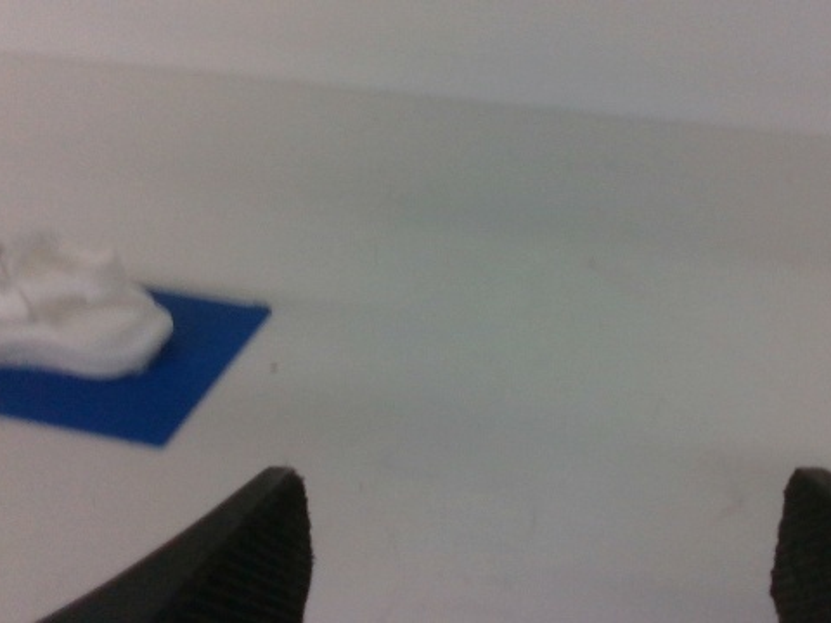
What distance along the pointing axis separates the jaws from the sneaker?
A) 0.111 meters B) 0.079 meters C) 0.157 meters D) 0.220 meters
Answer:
D
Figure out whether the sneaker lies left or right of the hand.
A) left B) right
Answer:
A
